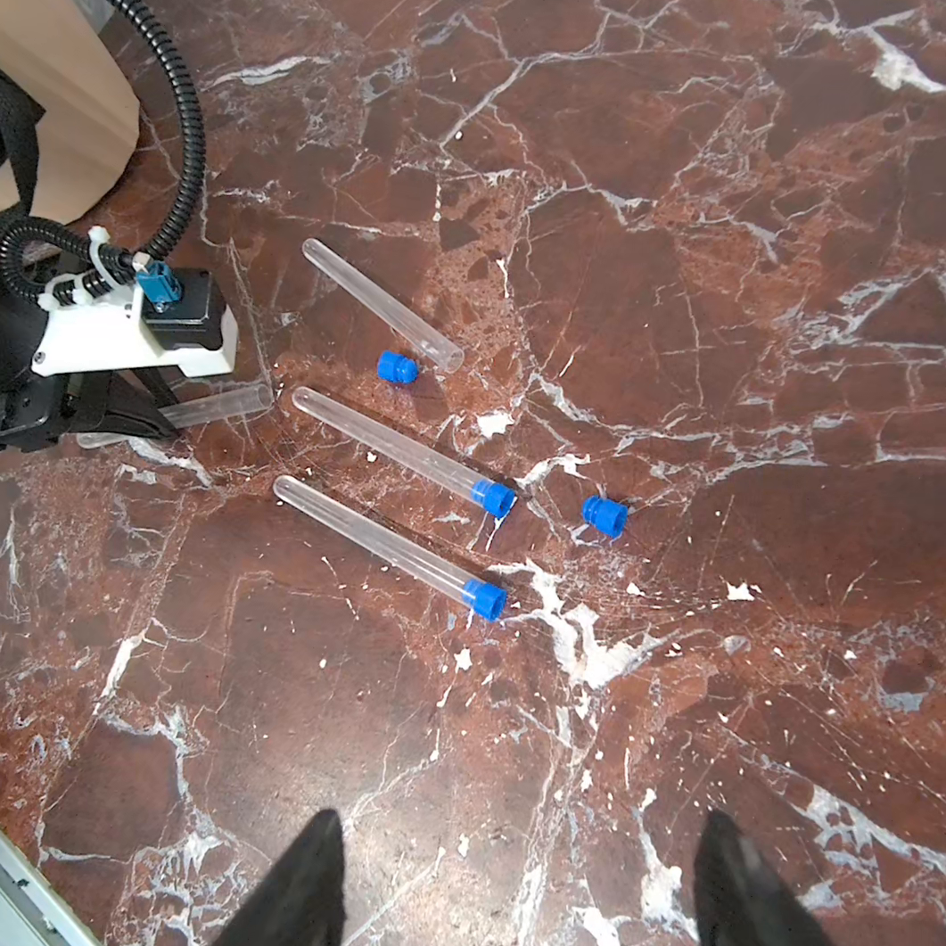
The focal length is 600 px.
How far do I shift left or right to line up with the blue stopper at (x=603, y=514)?
(A) left 4.2 cm
(B) right 4.2 cm
=> B
Is the test tube at (x=478, y=595) to the gripper's left or to its right?
(A) right
(B) left
=> B
By how much should the gripper move forward to bring its tips level with the test tube at (x=478, y=595)?
(A) 42.0 cm
(B) 19.5 cm
(C) 90.7 cm
=> B
